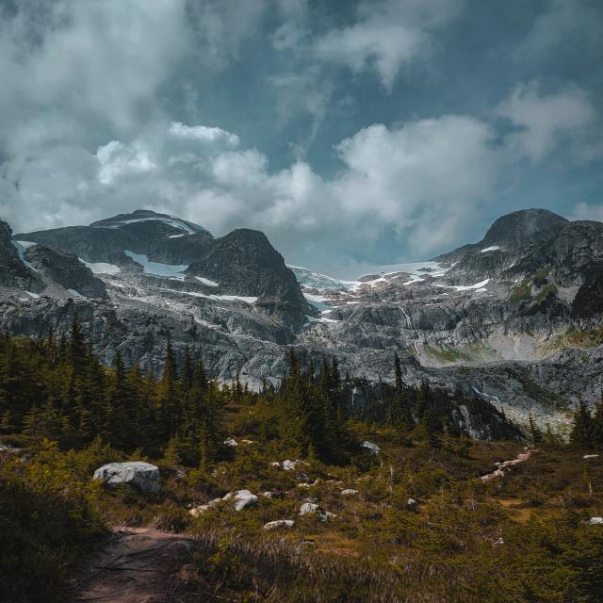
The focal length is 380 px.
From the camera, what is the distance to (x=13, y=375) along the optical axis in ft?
98.2

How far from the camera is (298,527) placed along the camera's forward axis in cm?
1594

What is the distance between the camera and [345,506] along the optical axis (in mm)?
20125

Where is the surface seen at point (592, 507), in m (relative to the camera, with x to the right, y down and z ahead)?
(16.87, 11.95, 21.88)

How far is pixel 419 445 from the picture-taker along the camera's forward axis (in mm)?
45281

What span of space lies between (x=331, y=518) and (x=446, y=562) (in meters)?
7.50

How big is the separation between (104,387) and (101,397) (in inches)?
101

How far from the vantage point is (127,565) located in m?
6.66

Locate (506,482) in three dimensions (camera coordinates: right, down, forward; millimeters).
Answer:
(16291, 14418, 29969)

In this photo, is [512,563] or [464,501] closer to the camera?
[512,563]

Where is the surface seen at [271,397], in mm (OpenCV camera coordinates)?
(-6116, 19707, 77688)

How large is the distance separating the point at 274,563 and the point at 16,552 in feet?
14.7

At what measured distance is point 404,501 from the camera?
2175 cm

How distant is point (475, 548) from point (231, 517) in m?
9.34

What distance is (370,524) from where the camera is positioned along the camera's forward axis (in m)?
16.7

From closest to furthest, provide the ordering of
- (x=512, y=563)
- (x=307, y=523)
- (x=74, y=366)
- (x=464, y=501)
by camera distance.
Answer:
(x=512, y=563) → (x=307, y=523) → (x=464, y=501) → (x=74, y=366)

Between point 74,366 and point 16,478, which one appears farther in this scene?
point 74,366

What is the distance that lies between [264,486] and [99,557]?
1653cm

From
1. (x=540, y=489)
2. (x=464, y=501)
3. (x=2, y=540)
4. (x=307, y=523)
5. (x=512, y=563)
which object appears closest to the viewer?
(x=2, y=540)

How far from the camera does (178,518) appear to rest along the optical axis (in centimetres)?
1070

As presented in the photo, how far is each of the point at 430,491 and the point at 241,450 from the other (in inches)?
584

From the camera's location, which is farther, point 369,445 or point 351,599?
point 369,445

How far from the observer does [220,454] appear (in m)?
28.8
